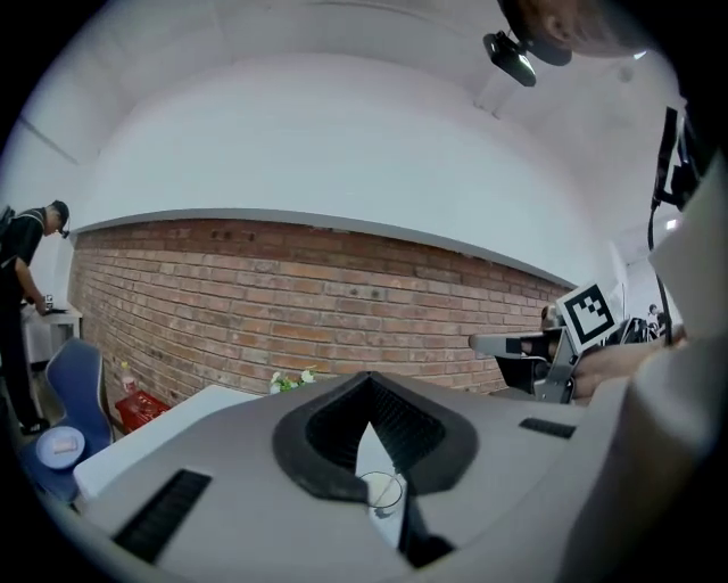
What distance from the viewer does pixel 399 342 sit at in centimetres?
65.4

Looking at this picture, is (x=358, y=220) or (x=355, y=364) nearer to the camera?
(x=358, y=220)

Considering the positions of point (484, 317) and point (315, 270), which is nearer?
point (315, 270)

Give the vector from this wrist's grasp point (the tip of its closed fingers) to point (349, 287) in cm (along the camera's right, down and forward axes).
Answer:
(-6.3, -6.0, 53.8)

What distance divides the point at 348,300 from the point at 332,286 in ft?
0.26

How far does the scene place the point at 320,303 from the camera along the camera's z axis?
2.051ft

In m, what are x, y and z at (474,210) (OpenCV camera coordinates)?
(0.479, -0.344, 0.630)

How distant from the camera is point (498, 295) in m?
0.76

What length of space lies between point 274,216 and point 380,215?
0.38 meters

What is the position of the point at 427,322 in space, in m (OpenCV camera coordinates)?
(0.261, 0.139, 0.680)

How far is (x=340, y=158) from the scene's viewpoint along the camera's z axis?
0.55 metres

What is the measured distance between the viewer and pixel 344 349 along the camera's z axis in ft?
2.03

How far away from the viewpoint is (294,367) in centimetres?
58.3

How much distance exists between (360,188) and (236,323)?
2.243ft

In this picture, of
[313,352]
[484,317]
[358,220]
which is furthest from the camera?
[484,317]

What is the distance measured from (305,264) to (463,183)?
770 mm

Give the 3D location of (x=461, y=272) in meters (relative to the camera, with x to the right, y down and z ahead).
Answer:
(0.450, -0.077, 0.732)

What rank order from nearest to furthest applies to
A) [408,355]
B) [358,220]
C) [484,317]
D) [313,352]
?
1. [358,220]
2. [313,352]
3. [408,355]
4. [484,317]

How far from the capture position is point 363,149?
22.49 inches

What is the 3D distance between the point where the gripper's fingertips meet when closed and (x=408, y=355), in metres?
0.61

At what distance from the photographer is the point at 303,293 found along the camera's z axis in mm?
620

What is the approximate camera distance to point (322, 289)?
2.072ft

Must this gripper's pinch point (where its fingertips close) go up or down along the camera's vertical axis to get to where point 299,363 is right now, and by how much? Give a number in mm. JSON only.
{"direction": "down", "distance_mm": 225}

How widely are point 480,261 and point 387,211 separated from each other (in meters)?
0.56

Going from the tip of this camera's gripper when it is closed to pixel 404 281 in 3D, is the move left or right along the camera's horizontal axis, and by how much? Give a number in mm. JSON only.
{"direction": "right", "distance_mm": 155}

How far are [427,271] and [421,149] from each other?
0.55m

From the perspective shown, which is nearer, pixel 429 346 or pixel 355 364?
pixel 355 364
